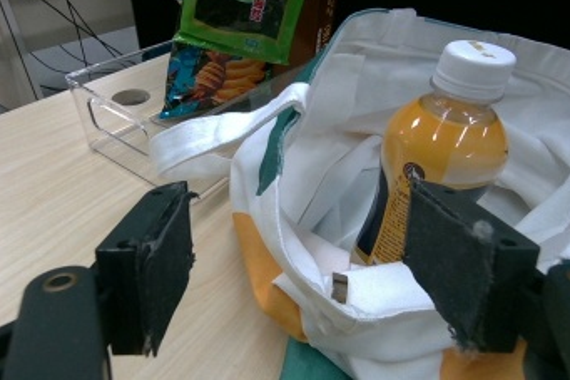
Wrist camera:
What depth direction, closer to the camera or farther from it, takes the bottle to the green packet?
farther
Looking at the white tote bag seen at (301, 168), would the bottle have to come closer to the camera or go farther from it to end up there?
farther
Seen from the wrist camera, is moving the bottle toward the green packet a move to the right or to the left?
left
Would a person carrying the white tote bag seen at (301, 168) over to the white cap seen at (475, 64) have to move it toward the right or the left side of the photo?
right
